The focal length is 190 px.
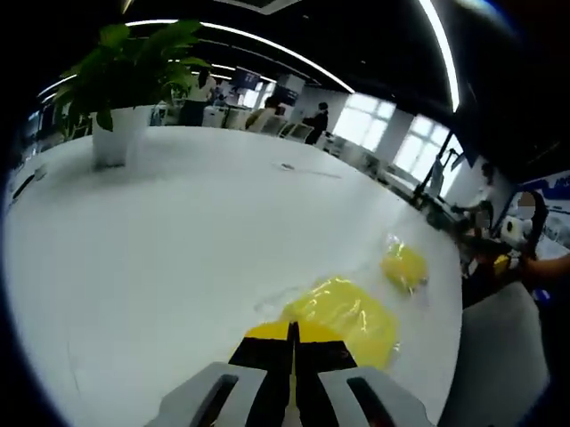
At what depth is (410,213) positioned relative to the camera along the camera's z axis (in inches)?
27.85

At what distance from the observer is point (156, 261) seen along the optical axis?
0.475 ft

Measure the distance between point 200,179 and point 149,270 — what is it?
0.214 meters

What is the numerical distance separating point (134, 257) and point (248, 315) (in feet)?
0.416

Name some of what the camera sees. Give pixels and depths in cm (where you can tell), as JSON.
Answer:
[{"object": "potted plant", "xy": [125, 80]}, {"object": "white table", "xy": [178, 267], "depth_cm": 15.2}, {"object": "round yellow block", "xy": [405, 267], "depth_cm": 24.3}]

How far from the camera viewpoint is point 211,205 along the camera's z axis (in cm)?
24.9

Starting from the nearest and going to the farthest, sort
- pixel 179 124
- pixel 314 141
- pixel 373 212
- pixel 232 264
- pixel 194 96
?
pixel 232 264 → pixel 373 212 → pixel 194 96 → pixel 179 124 → pixel 314 141

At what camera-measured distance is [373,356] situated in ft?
0.415

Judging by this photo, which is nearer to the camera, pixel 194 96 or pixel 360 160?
pixel 194 96

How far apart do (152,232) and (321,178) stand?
0.491m

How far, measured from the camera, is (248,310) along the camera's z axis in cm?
14.9

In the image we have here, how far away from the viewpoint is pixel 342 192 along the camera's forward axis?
52.3 cm

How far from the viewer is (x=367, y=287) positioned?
0.742ft

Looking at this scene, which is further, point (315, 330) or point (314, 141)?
point (314, 141)

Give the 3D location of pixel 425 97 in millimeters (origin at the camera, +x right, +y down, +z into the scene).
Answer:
(2634, -2674, 2370)

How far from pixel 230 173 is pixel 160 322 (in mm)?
316

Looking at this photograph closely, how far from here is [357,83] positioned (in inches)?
138.19

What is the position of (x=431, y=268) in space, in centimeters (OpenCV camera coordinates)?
(32.2, 9.0, 35.1)
